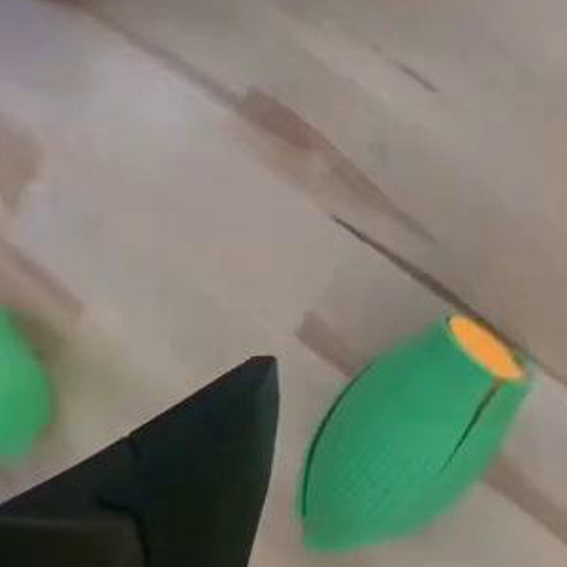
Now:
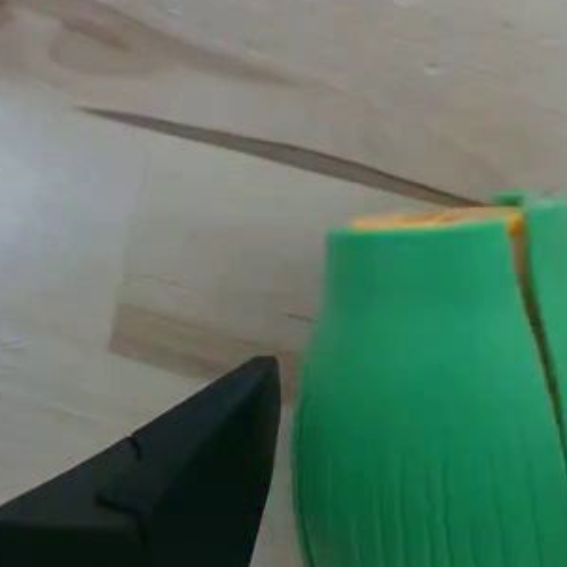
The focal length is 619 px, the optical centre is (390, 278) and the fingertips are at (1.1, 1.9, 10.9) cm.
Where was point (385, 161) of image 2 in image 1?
[471, 301]
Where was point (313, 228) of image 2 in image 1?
[420, 317]
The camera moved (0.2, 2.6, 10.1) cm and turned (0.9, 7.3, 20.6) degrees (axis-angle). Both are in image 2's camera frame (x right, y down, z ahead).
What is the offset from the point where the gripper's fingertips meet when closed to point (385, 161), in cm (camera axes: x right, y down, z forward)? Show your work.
Same point in image 1: (471, 301)
Lens distortion: small
Without the rotation = (471, 301) rotated by (-0.9, -7.3, -20.6) degrees = (398, 295)
Shift in y = 295 - 161 = 134 px
Pixels from centre = 295 - 278 = 17 px
Depth = (focal length * move down - pixels from centre * move ahead) / shift = (619 * 2.6 - 17 * 10.1) / 134 = (1609.4 - 171.7) / 134 = 1437.7 / 134 = 10.7 cm
Right of the camera = (x - centre x) * depth / focal length = (385 - 390) * 10.7 / 619 = -0.1 cm
Down from the camera = (y - centre y) * depth / focal length = (161 - 278) * 10.7 / 619 = -2.0 cm
From the fingertips = (right, down, depth) - fingertips = (-0.1, -2.0, 10.7) - (1.1, 1.9, 10.9) = (-1.2, -3.9, -0.2) cm
If I closed now, would that point be between the fingertips? no
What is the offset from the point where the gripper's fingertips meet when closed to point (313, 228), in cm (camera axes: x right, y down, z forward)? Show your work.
Same point in image 1: (420, 317)
Lens distortion: small
Without the rotation = (420, 317) rotated by (-0.9, -7.3, -20.6) degrees = (356, 328)
Shift in y = 328 - 228 = 100 px
Pixels from centre = 328 - 278 = 50 px
Depth = (focal length * move down - pixels from centre * move ahead) / shift = (619 * 2.6 - 50 * 10.1) / 100 = (1609.4 - 505) / 100 = 1104.4 / 100 = 11.0 cm
Right of the camera = (x - centre x) * depth / focal length = (313 - 390) * 11.0 / 619 = -1.4 cm
Down from the camera = (y - centre y) * depth / focal length = (228 - 278) * 11.0 / 619 = -0.9 cm
From the fingertips = (right, down, depth) - fingertips = (-1.4, -0.9, 11.0) - (1.1, 1.9, 10.9) = (-2.5, -2.8, 0.1) cm
If I closed now, would that point be between the fingertips? no
